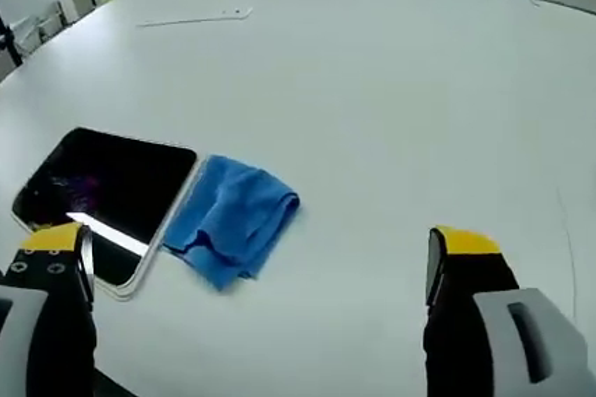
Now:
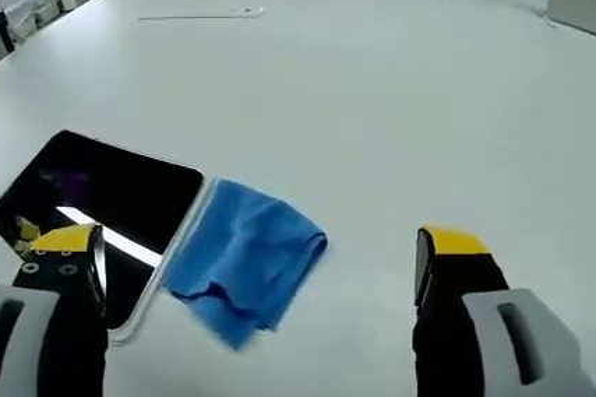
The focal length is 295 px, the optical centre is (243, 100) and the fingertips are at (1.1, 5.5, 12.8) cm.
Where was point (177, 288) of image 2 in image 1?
[174, 244]
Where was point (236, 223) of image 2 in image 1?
[221, 187]
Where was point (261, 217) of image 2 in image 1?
[243, 183]
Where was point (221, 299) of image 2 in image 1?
[207, 248]
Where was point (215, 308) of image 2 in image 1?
[203, 257]
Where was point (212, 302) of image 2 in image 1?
[201, 251]
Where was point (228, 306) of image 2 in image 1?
[213, 253]
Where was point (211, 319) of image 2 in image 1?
[200, 267]
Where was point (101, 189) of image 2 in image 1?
[111, 173]
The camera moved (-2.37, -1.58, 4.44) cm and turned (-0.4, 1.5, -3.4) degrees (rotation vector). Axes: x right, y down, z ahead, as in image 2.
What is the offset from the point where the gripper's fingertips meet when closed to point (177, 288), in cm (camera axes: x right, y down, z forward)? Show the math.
Same point in image 1: (174, 244)
Lens distortion: too large to triangulate
Depth ≈ 16.6 cm
Right of the camera ≈ -4.4 cm
Down from the camera ≈ 12.6 cm
Offset = (right, down, depth) - fingertips = (-4.4, 12.6, 16.6) - (1.1, 5.5, 12.8) = (-5.5, 7.1, 3.8) cm
Between the fingers? no
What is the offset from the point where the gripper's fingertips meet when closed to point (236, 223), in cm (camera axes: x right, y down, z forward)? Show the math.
Same point in image 1: (221, 187)
Lens distortion: too large to triangulate
Depth ≈ 20.0 cm
Right of the camera ≈ -0.5 cm
Down from the camera ≈ 8.9 cm
Offset = (right, down, depth) - fingertips = (-0.5, 8.9, 20.0) - (1.1, 5.5, 12.8) = (-1.6, 3.4, 7.2) cm
Between the fingers? no
